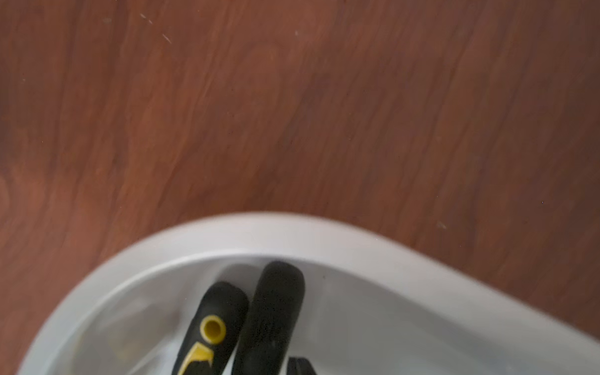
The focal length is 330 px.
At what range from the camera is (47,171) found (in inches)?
4.51

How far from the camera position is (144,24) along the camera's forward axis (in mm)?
114

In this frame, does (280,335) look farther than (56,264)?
No

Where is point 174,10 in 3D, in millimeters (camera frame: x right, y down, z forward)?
(-44, -58, 113)

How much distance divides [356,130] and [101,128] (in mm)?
90

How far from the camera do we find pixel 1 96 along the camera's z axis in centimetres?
11.5

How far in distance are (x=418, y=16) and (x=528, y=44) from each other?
0.105 feet

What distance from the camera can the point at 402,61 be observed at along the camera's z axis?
4.39 inches

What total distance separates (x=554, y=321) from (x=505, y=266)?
20 millimetres

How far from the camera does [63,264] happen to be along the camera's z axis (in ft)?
0.376

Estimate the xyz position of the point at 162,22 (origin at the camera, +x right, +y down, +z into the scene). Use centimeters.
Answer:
(-4.9, -5.5, 11.3)

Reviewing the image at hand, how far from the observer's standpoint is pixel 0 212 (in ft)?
0.378

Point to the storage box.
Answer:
[305, 233]

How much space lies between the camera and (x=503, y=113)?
110 millimetres

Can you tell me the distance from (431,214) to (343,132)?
0.120 feet

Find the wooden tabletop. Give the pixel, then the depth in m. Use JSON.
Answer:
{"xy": [253, 54], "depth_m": 0.113}

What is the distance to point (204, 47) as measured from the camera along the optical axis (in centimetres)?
11.3
